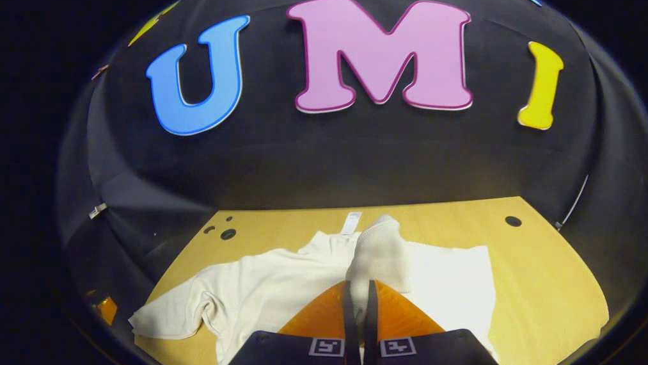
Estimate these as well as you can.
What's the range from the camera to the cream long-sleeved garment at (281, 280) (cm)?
From the viewpoint of this photo, the cream long-sleeved garment at (281, 280) is 38.1 cm away.
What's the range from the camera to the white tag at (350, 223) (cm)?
From the viewpoint of this photo, the white tag at (350, 223) is 55.3 cm away.
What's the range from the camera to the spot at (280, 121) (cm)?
From the viewpoint of this photo, the spot at (280, 121) is 43.1 cm away.
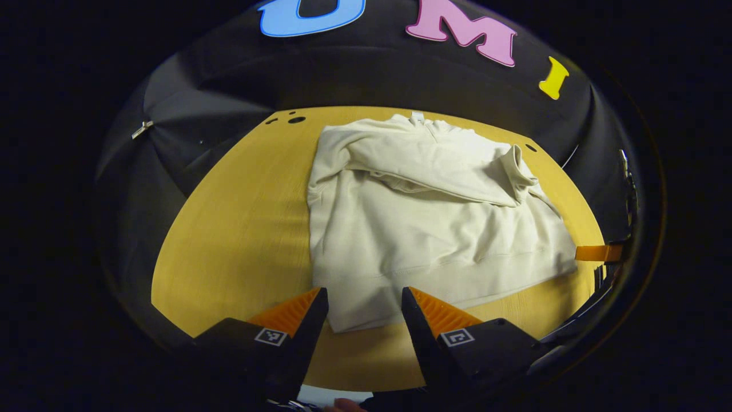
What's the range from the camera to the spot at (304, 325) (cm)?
From the viewpoint of this photo, the spot at (304, 325) is 8.1 cm away.
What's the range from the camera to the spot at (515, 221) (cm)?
From the viewpoint of this photo, the spot at (515, 221) is 20.6 cm away.
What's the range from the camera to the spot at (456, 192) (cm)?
From the viewpoint of this photo, the spot at (456, 192) is 22.8 cm away.
